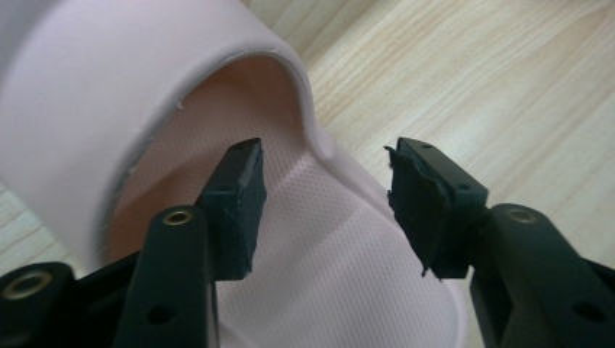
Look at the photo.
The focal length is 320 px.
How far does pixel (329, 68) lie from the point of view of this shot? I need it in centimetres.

15.7 cm, roughly.

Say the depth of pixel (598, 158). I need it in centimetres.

Roughly 17.6 cm.

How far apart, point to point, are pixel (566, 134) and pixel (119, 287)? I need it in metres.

About 0.218 m apart.

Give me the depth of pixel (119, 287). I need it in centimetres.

Close to 6.9 cm.

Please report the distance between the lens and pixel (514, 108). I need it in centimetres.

Close to 17.0 cm.

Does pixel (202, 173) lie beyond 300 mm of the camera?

no

